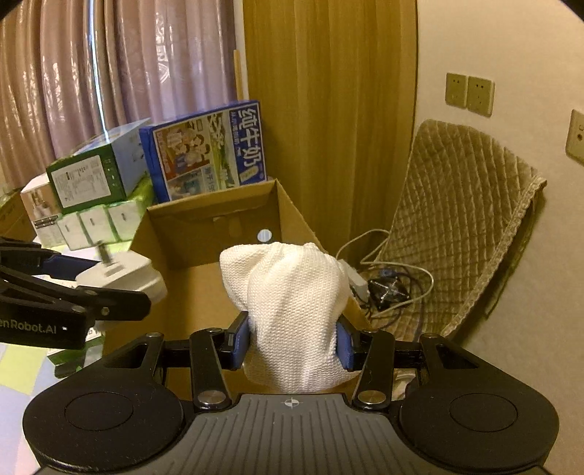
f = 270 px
| depth at pixel (502,125) (cm) | 41 |
| depth of pixel (295,331) (cm) | 12 |
| pixel (197,205) vs pixel (121,86) farther | pixel (121,86) |
| proximity winner pixel (161,412) vs pixel (230,94) | pixel (161,412) |
| pixel (431,48) depth from viewpoint (cm) | 53 |
